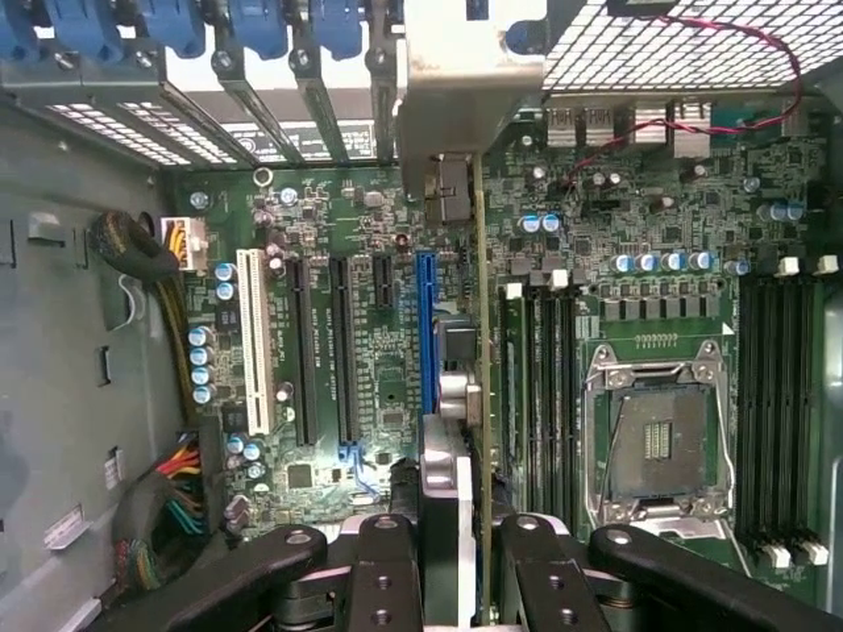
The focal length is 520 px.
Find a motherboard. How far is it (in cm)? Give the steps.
Position in the image: (639, 263)
Edges: (194, 377), (817, 366)
Size in the image = sqrt((817 - 194)^2 + (377 - 366)^2) = 623 px
Real size ≈ 31.1 cm
Depth = focal length * real size / size in the image = 520 * 31.1 / 623 = 26.0 cm
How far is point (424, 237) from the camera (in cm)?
25.0
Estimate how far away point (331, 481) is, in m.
0.26
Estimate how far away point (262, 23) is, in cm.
12.3
